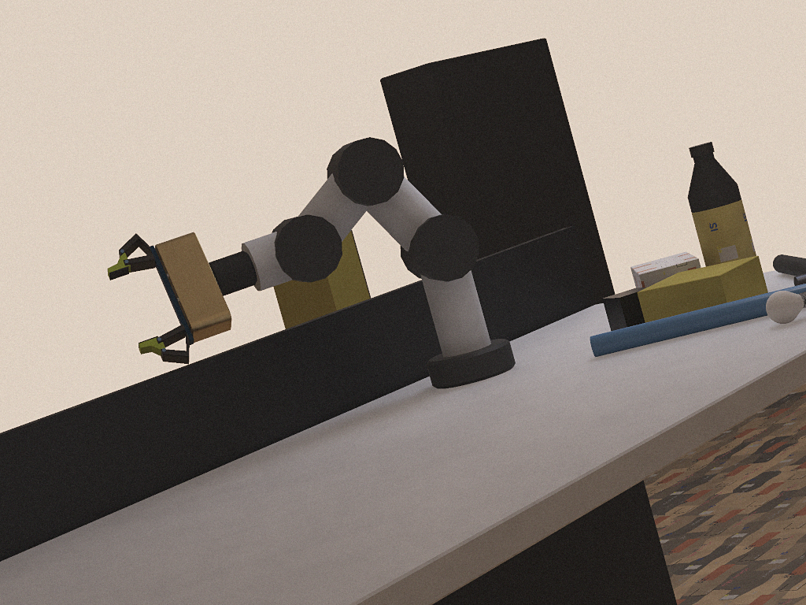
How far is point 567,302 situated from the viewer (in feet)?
8.581

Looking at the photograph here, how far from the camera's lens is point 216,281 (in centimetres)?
213.5

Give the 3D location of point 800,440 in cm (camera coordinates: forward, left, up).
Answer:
(453.1, -100.2, -34.9)

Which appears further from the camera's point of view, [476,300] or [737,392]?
[476,300]

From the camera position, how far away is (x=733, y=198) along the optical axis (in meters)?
2.250

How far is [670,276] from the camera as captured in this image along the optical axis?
2252 mm

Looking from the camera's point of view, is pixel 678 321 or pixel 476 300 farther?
pixel 476 300

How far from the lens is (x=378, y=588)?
4.077 ft

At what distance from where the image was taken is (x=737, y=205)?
2254 millimetres

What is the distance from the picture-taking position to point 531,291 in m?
2.555

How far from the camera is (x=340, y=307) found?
3.295m

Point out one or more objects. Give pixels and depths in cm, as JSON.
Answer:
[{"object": "box", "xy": [703, 288], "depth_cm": 210.5}, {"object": "bottle", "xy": [718, 210], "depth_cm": 224.6}]

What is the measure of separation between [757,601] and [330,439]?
1504 millimetres

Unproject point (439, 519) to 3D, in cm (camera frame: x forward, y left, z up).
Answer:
(141.8, -2.9, -17.1)

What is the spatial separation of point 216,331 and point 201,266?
0.260 feet

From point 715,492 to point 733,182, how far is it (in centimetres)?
207.9

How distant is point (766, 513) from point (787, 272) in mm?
1679
